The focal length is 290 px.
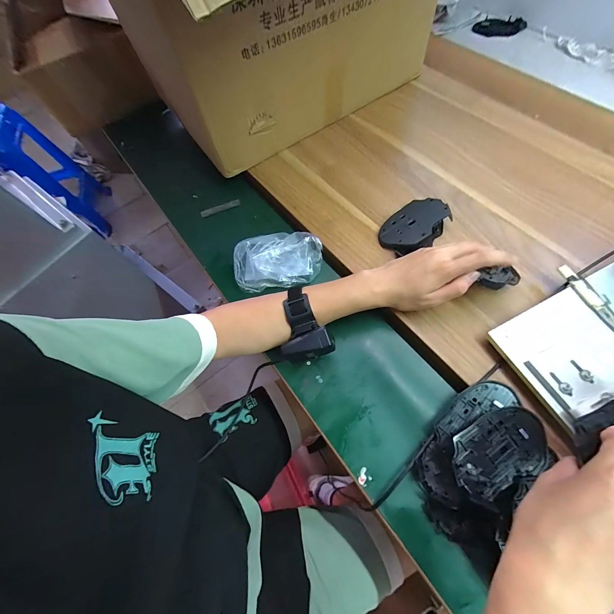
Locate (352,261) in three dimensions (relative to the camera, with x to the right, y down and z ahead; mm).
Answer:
(73, -73, 461)

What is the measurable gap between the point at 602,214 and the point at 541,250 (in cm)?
12.6

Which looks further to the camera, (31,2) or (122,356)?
(31,2)

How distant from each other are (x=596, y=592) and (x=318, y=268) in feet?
1.378

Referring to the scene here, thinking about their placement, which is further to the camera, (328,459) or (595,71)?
(328,459)

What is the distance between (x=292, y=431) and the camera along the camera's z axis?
21.91 inches

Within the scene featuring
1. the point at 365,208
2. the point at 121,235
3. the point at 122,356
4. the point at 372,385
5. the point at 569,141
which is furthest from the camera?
the point at 121,235

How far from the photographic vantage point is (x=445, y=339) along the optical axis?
15.40 inches

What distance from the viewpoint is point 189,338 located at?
0.359 metres

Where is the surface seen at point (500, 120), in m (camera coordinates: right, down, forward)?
(0.384, -0.371, 0.573)

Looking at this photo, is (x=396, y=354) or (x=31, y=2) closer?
(x=396, y=354)

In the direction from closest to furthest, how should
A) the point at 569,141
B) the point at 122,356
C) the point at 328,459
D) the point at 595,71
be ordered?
1. the point at 122,356
2. the point at 569,141
3. the point at 595,71
4. the point at 328,459

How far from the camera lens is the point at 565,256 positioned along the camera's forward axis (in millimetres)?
431

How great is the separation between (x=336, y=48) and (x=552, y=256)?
466 mm

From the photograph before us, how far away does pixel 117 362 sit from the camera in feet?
0.932

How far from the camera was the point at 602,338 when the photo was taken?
348mm

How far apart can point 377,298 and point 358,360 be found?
9.5 cm

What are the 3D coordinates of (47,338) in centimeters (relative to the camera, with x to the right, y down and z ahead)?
(-21.7, 2.7, 24.1)

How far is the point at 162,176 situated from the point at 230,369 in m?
0.755

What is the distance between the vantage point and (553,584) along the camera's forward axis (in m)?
0.197

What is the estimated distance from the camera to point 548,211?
0.468 metres

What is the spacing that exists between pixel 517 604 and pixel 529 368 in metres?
0.225

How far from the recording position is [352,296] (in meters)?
0.391
